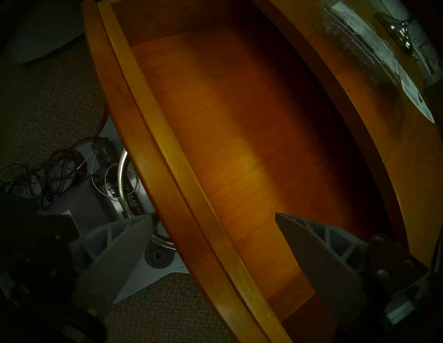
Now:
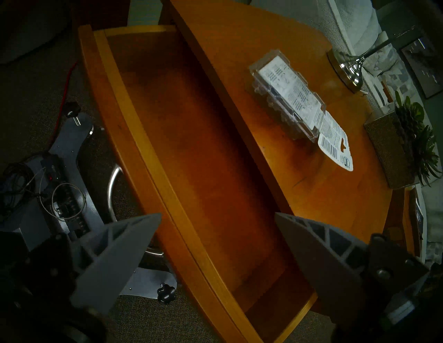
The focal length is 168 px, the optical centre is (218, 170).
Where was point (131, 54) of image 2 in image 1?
[179, 11]
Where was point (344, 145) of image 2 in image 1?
[420, 98]
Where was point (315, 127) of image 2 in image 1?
[395, 72]
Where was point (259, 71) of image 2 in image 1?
[331, 7]
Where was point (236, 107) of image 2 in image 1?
[311, 45]
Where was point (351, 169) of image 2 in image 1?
[433, 122]
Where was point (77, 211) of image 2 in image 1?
[131, 190]
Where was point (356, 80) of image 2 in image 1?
[407, 43]
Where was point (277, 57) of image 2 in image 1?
[341, 2]
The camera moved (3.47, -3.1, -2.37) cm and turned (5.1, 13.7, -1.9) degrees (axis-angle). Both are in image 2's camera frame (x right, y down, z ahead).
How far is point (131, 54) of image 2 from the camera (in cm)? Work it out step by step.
Match in image 1: (179, 11)
Lens distortion: too large to triangulate
Depth by eye ≈ 21.6 cm
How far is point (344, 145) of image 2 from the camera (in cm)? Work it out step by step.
Match in image 1: (420, 98)
Lens distortion: too large to triangulate
Depth by eye ≈ 21.5 cm
